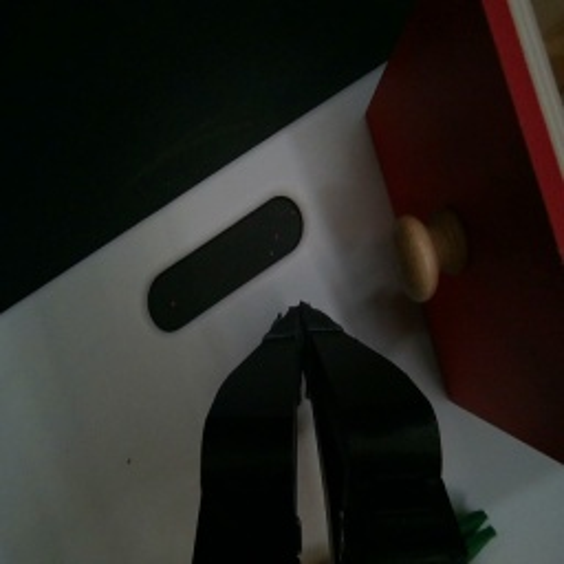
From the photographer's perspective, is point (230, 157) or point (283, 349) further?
point (230, 157)

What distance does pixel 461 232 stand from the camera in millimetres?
117

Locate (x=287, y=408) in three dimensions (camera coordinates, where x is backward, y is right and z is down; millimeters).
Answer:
(-78, 1, 22)

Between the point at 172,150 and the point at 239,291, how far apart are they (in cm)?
6.6

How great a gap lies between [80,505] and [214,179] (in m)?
0.140

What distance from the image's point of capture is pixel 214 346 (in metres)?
0.178

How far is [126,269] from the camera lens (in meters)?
0.179

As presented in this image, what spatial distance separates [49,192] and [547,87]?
8.25 inches

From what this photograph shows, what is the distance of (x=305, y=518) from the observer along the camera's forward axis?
17.3 cm

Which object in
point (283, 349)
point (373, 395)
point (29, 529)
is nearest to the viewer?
point (373, 395)

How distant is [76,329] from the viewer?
0.576 feet

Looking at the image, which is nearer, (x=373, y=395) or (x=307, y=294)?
(x=373, y=395)

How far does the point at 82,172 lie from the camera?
0.181m

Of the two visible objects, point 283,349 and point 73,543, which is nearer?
point 283,349

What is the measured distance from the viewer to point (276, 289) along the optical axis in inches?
7.08

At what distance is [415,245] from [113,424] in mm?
155

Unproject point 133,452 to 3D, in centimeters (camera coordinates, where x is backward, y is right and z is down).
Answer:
(-17.2, -7.5, 6.5)

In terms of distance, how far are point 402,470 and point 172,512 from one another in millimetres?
140

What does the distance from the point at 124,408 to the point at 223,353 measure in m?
0.054

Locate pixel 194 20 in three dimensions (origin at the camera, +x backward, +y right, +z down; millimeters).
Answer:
(-190, -49, -107)

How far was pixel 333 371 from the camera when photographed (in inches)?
3.62

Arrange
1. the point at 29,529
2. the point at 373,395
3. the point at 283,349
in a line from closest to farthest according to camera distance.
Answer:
the point at 373,395
the point at 283,349
the point at 29,529

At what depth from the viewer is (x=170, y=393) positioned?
0.175 metres
